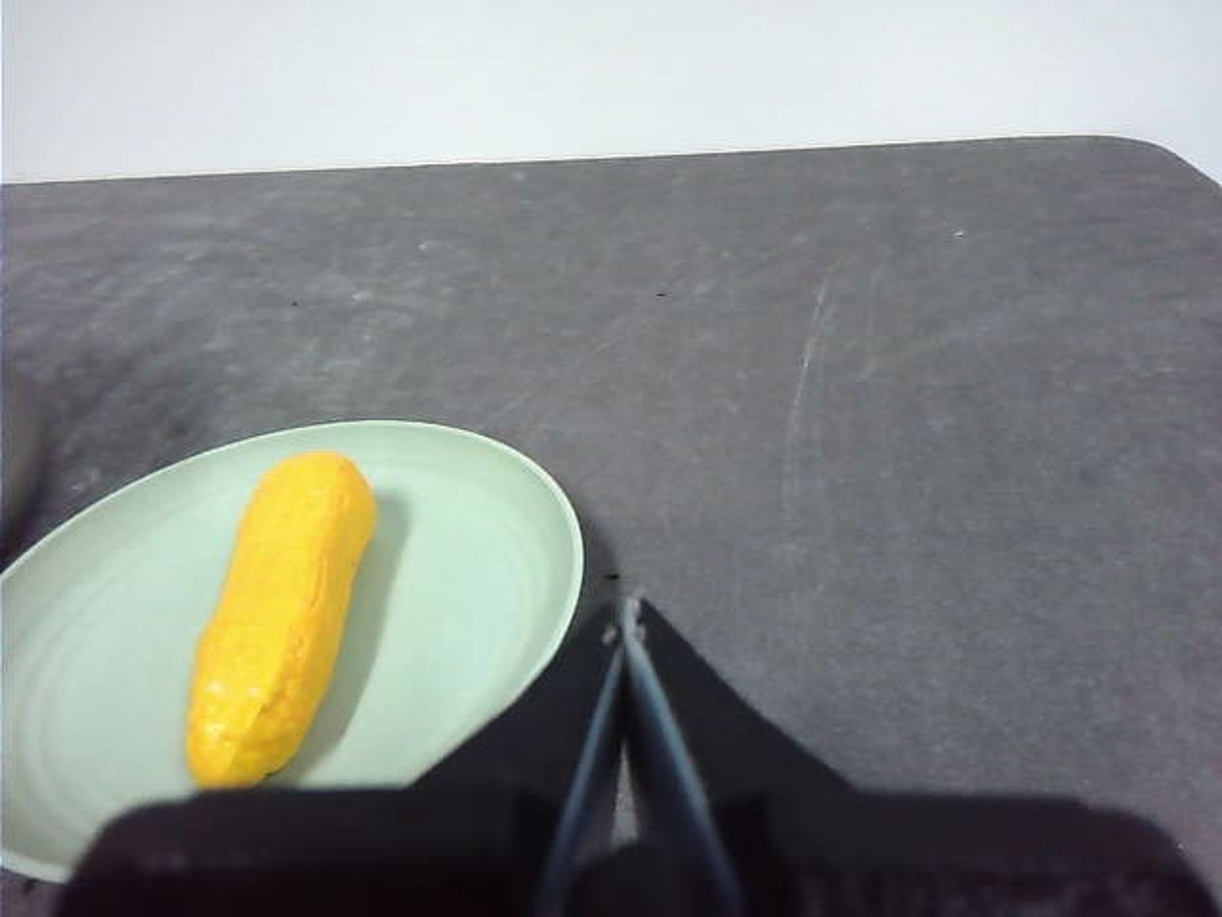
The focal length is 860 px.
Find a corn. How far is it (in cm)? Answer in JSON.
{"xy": [281, 610], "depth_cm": 25.5}
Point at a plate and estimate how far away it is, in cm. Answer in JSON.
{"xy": [476, 553], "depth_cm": 32.0}
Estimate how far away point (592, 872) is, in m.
0.085
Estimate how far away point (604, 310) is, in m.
0.499
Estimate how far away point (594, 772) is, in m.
0.095
